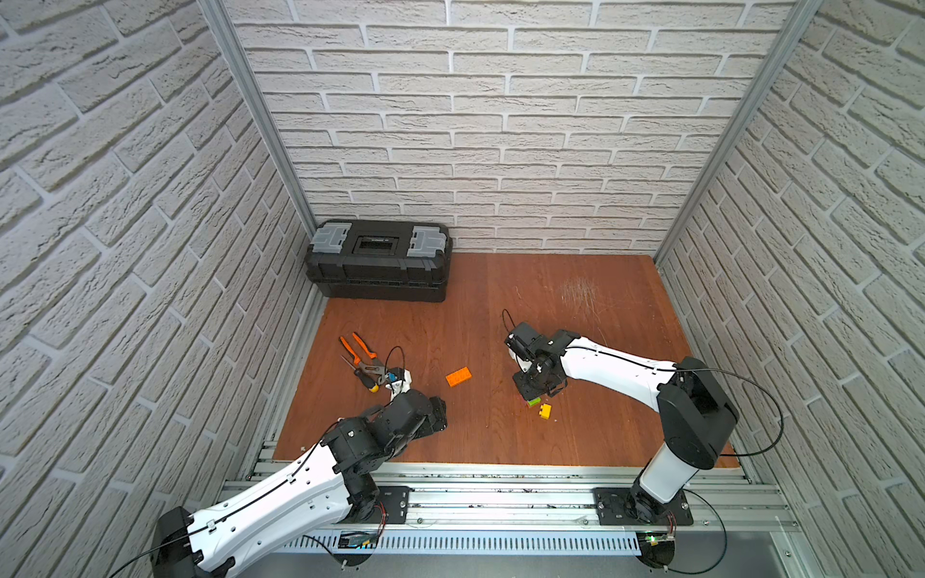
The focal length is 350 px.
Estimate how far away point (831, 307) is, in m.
0.658
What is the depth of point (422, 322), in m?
1.063
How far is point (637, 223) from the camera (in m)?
1.160
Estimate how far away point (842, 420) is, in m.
0.641
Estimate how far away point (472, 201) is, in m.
1.097
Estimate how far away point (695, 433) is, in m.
0.454
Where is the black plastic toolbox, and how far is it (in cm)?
(381, 259), 98.4 cm
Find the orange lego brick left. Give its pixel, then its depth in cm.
(463, 374), 94.3 cm
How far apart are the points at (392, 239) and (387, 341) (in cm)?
30.0
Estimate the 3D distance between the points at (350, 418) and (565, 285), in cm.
80.5
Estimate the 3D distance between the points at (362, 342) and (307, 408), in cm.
21.4
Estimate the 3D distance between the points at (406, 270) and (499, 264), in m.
0.373
